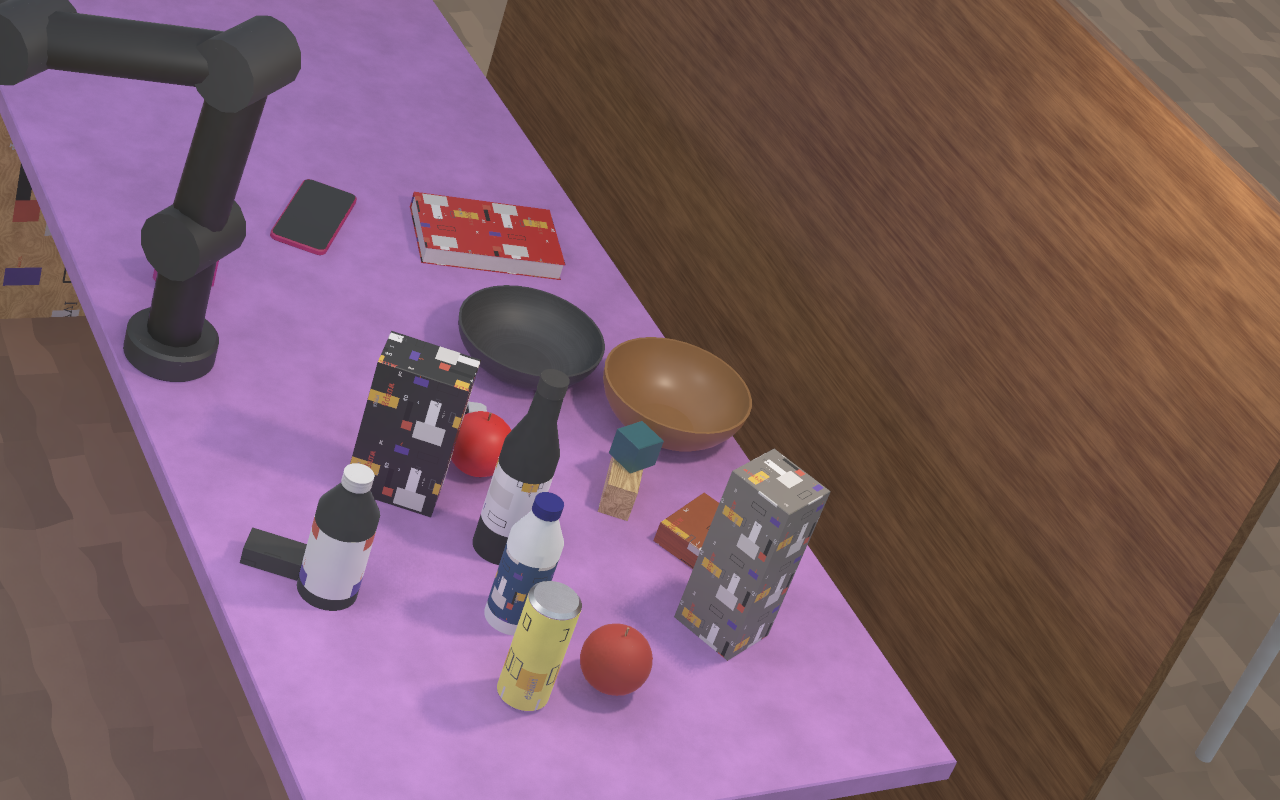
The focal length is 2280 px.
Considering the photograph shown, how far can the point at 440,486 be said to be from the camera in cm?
240.7

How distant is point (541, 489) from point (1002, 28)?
752 mm

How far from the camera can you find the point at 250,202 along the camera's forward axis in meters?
2.809

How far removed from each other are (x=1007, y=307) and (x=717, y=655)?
1.764ft

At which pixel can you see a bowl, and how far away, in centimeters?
[676,392], 272.6 centimeters

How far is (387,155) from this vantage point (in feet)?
9.800

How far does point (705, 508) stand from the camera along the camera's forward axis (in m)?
2.534

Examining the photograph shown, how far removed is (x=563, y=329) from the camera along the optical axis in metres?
2.744

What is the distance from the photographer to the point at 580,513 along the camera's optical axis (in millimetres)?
2511

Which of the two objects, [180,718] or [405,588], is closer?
[405,588]

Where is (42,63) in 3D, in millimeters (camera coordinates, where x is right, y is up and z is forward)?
(-593, 334, 2260)

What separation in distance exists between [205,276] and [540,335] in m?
0.463

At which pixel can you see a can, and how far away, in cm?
[539,646], 218.5 cm

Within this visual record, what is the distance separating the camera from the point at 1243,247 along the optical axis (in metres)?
2.260

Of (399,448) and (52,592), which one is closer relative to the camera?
(399,448)

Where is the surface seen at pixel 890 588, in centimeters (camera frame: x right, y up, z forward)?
(30.9, -23.2, 280.7)

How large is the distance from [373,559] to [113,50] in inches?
22.68

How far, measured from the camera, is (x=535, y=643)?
7.166 feet

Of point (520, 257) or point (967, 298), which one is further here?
point (520, 257)
